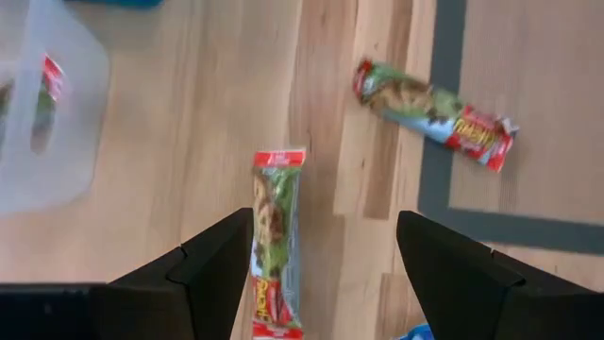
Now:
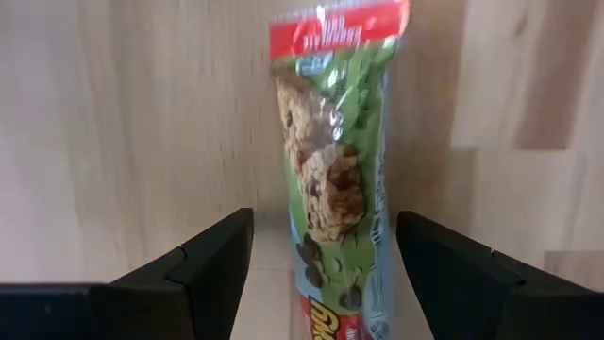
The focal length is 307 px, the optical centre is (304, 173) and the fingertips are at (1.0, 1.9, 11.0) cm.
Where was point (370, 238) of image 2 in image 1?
[287, 247]
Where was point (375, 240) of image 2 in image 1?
[289, 249]
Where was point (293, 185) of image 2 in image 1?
[256, 219]
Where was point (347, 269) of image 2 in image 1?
[274, 257]
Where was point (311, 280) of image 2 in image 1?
[258, 264]
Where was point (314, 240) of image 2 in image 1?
[261, 243]
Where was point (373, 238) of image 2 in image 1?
[288, 248]
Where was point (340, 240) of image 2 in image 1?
[271, 243]
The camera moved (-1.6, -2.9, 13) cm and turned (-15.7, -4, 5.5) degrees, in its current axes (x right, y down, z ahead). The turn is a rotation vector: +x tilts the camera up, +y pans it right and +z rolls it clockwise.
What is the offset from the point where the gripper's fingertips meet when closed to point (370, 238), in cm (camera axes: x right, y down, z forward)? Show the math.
Same point in image 1: (287, 247)
Lens distortion: small
Corrected for the turn = (287, 247) rotated by (15.7, 4, -5.5) degrees = (312, 162)
Shift in y = 162 - 238 = -76 px
Pixels from centre = 162 - 173 = -11 px
Depth = (focal length * move down - pixels from centre * move ahead) / shift = (307 * (-2.9) - (-11) * 13) / (-76) = (-890.3 - (-143)) / (-76) = -747.3 / (-76) = 9.8 cm
Right of the camera = (x - centre x) * depth / focal length = (370 - 304) * 9.8 / 307 = 2.1 cm
Down from the camera = (y - centre y) * depth / focal length = (238 - 173) * 9.8 / 307 = 2.1 cm
Offset = (right, down, depth) - fingertips = (2.1, 2.1, 9.8) - (1.0, 1.9, 11.0) = (1.1, 0.2, -1.2) cm
Would closing now pinch that exact spot? yes
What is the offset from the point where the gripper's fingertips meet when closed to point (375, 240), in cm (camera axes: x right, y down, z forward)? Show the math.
Same point in image 1: (289, 249)
Lens distortion: small
Corrected for the turn = (289, 249) rotated by (15.7, 4, -5.5) degrees = (314, 163)
Shift in y = 163 - 240 = -77 px
Pixels from centre = 163 - 173 = -10 px
Depth = (focal length * move down - pixels from centre * move ahead) / shift = (307 * (-2.9) - (-10) * 13) / (-77) = (-890.3 - (-130)) / (-77) = -760.3 / (-77) = 9.9 cm
Right of the camera = (x - centre x) * depth / focal length = (375 - 304) * 9.9 / 307 = 2.3 cm
Down from the camera = (y - centre y) * depth / focal length = (240 - 173) * 9.9 / 307 = 2.2 cm
Offset = (right, down, depth) - fingertips = (2.3, 2.2, 9.9) - (1.0, 1.9, 11.0) = (1.3, 0.3, -1.1) cm
Would closing now pinch that exact spot? yes
